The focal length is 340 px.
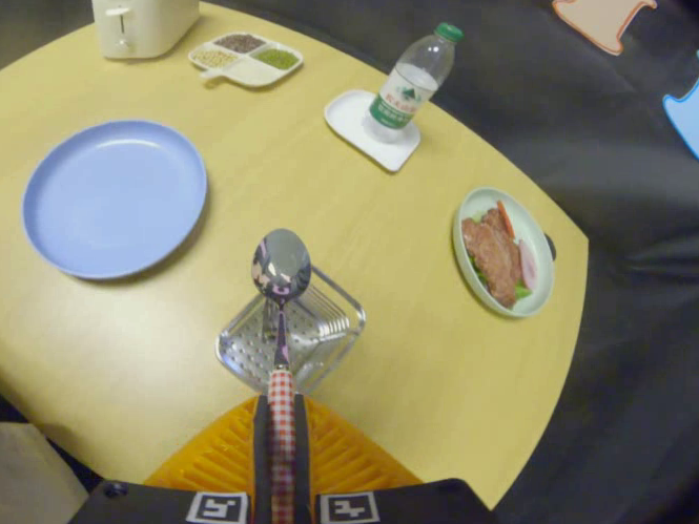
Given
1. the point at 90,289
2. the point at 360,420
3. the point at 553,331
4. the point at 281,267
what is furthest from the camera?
the point at 553,331

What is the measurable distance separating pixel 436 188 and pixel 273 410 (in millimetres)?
438

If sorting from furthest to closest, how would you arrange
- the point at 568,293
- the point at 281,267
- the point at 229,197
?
1. the point at 568,293
2. the point at 229,197
3. the point at 281,267

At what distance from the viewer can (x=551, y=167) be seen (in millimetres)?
631

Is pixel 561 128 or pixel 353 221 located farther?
pixel 561 128

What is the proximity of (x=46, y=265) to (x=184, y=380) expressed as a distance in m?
0.209

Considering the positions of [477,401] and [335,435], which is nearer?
[335,435]

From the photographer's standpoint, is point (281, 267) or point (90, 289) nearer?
point (281, 267)

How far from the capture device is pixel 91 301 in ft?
0.891

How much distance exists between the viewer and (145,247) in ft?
0.991

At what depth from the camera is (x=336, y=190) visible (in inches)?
16.74

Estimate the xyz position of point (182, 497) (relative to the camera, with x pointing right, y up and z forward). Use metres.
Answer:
(-0.037, -0.066, 0.057)

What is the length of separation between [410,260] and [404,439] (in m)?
0.244

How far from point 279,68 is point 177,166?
27.7cm

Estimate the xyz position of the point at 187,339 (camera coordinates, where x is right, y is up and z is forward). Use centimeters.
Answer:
(-15.4, -8.7, 29.8)

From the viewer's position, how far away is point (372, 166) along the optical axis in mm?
461

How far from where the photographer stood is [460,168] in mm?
527

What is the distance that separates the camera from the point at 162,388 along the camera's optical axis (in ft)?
0.890

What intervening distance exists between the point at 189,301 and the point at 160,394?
111mm

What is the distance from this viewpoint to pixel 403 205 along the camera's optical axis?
0.452 metres

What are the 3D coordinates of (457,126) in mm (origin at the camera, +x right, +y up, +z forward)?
(213, 287, 580)

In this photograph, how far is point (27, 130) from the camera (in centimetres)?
29.0

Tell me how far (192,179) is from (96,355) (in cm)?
24.0
